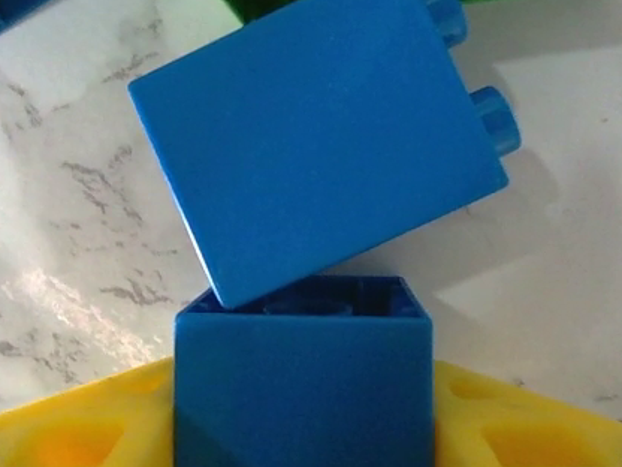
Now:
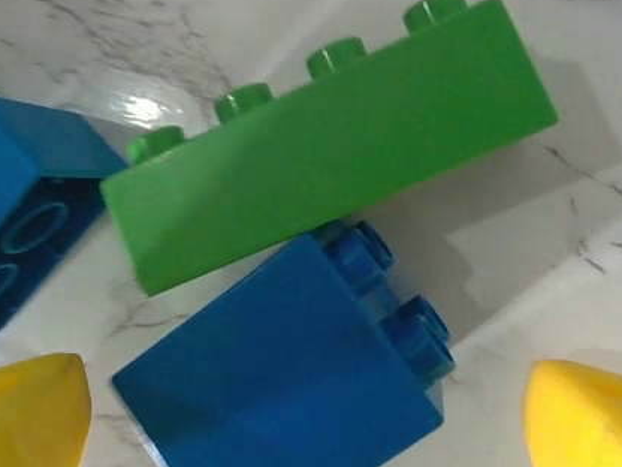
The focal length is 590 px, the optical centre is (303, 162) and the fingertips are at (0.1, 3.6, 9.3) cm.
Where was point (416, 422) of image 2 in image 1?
[479, 181]
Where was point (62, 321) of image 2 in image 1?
[54, 55]
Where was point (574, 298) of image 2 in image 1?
[616, 157]
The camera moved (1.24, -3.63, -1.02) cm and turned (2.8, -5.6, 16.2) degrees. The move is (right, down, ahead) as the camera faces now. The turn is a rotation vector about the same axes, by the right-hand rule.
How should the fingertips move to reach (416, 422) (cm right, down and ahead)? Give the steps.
Match in image 1: (479, 181)
Lens distortion: small
With the camera's turn undone = (479, 181) rotated by (-2.8, 5.6, -16.2) degrees = (546, 151)
Parallax in y = 151 − 422 = -271 px
Pixels from centre = 151 − 162 = -11 px
Depth = (focal length × move down − pixels from centre × move ahead) ÷ parallax = (590 × (-3.63) − (-11) × (-1.02)) ÷ (-271) = (-2141.7 − 11.22) ÷ (-271) = -2152.92 ÷ (-271) = 7.9 cm
Right of the camera = (x − centre x) × depth ÷ focal length = (416 − 303) × 7.9 ÷ 590 = 1.5 cm
Down from the camera = (y − centre y) × depth ÷ focal length = (422 − 162) × 7.9 ÷ 590 = 3.5 cm
Offset = (right, down, depth) − fingertips = (1.5, 3.5, 7.9) − (0.1, 3.6, 9.3) = (1.4, -0.1, -1.4) cm
Between the fingers? yes
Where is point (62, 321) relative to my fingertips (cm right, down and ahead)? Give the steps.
Match in image 1: (54, 55)
Lens distortion: small
With the camera's turn undone = (54, 55) rotated by (-2.8, 5.6, -16.2) degrees = (105, 150)
Parallax in y = 150 − 321 = -171 px
Pixels from centre = 150 − 162 = -12 px
Depth = (focal length × move down − pixels from centre × move ahead) ÷ parallax = (590 × (-3.63) − (-12) × (-1.02)) ÷ (-171) = (-2141.7 − 12.24) ÷ (-171) = -2153.94 ÷ (-171) = 12.6 cm
Right of the camera = (x − centre x) × depth ÷ focal length = (62 − 303) × 12.6 ÷ 590 = -5.1 cm
Down from the camera = (y − centre y) × depth ÷ focal length = (321 − 162) × 12.6 ÷ 590 = 3.4 cm
Offset = (right, down, depth) − fingertips = (-5.1, 3.4, 12.6) − (0.1, 3.6, 9.3) = (-5.2, -0.2, 3.3) cm
Between the fingers? no
